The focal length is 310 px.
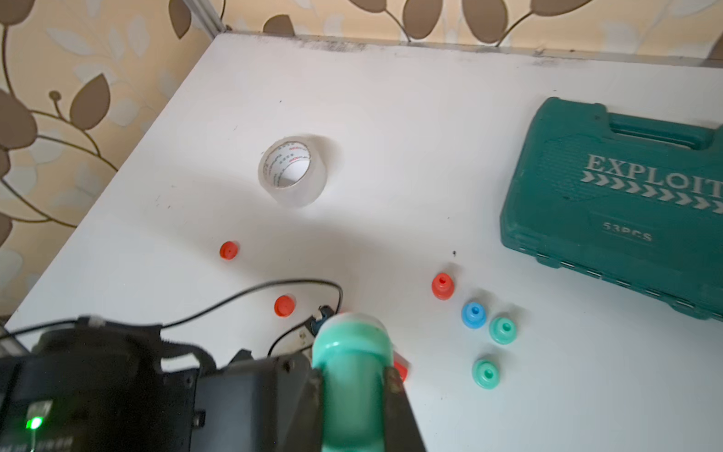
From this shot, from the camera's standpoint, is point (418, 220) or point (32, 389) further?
point (418, 220)

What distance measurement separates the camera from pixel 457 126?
0.472m

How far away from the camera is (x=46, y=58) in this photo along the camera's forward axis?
52.4 centimetres

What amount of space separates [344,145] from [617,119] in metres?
0.359

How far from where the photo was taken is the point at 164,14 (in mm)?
671

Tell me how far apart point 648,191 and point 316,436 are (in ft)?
1.327

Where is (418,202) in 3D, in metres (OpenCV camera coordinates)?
(0.080, -0.031, 0.437)

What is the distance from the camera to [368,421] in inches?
2.95

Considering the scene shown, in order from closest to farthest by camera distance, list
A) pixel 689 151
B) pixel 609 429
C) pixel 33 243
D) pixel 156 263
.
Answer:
pixel 609 429 < pixel 689 151 < pixel 156 263 < pixel 33 243

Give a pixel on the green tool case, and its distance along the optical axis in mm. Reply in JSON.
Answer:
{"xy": [643, 212], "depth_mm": 318}

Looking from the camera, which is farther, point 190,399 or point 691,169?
point 691,169

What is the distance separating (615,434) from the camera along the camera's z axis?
301mm

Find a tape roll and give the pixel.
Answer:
(292,170)

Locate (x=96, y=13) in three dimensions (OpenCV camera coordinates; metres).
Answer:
(-0.512, -0.382, 0.566)

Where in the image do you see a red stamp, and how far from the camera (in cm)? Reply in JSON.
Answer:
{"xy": [441, 287], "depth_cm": 36.2}

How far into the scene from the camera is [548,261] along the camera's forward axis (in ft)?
1.181

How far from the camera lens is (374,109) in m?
0.527

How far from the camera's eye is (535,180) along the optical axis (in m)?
0.356

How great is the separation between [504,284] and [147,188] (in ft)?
2.060

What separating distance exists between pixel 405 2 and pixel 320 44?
7.55 inches
